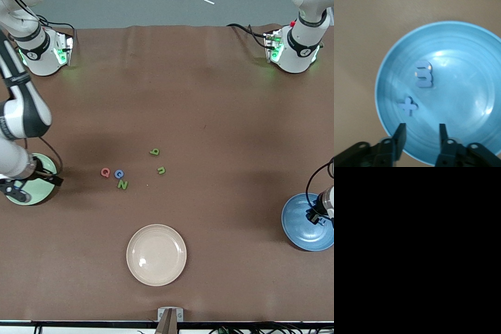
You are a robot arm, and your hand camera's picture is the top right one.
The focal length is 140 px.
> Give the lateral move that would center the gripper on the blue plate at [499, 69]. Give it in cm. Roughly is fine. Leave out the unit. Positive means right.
+10
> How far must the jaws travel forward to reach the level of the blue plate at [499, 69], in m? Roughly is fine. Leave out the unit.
0.02
